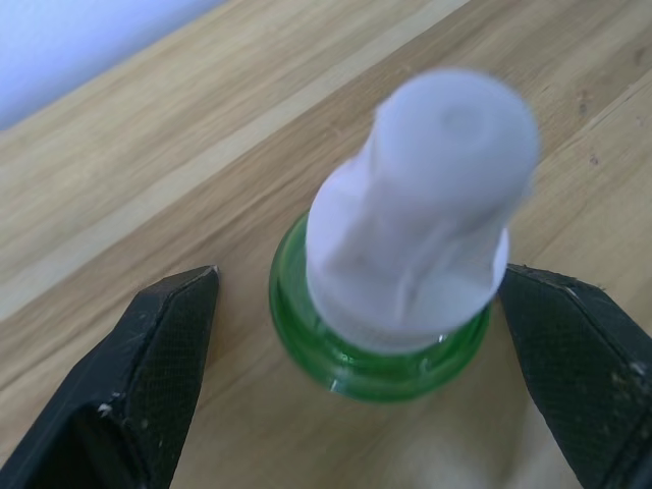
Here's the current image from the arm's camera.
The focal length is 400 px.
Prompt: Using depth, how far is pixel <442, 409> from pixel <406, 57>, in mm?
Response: 110

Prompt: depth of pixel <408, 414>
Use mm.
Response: 92

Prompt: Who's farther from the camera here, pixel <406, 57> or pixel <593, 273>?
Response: pixel <406, 57>

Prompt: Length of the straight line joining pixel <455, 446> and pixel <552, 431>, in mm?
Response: 22

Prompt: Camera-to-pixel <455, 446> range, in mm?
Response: 90

